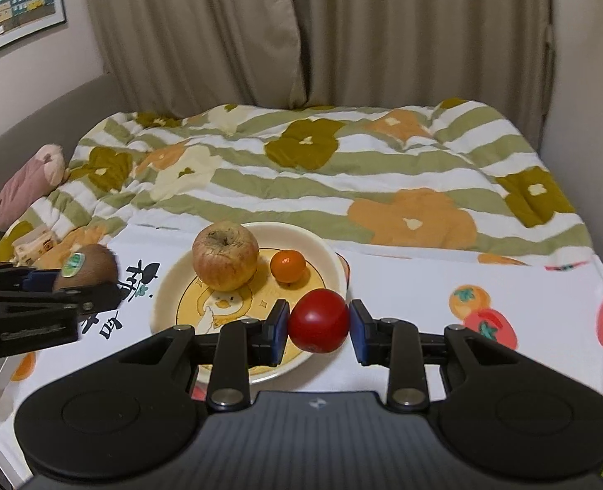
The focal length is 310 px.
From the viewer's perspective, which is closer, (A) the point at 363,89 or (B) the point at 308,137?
(B) the point at 308,137

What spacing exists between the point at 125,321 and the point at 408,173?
0.678m

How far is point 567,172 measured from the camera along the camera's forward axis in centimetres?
79.7

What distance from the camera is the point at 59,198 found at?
2.712 ft

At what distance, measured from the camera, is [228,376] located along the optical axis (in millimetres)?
67

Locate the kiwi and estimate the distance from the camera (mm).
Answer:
[90,266], 173 mm

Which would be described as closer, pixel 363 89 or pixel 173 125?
pixel 363 89

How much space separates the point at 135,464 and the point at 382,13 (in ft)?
4.277

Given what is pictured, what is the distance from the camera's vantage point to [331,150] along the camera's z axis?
2.728 feet

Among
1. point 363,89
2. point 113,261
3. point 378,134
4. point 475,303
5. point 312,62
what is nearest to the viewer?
point 113,261

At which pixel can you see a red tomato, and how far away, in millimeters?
(320, 326), 126 millimeters

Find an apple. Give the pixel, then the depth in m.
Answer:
[225, 254], 0.286 m

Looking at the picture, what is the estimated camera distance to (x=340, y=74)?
112.0cm

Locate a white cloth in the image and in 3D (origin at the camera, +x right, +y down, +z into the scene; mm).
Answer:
[457, 294], at (159, 52, 286)

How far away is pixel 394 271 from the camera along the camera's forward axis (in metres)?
0.323

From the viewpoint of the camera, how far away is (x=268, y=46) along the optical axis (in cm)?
97.6

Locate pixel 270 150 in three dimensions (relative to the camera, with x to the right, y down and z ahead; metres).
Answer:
(-0.098, -0.294, 0.934)

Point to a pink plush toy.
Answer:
[25, 182]

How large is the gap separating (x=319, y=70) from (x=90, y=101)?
1127 millimetres

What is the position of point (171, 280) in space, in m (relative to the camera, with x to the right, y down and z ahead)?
(-0.143, 0.040, 0.318)

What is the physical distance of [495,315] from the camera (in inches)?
10.12

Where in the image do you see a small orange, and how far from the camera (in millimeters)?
(288, 266), 306 millimeters

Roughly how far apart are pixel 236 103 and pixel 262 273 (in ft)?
3.824
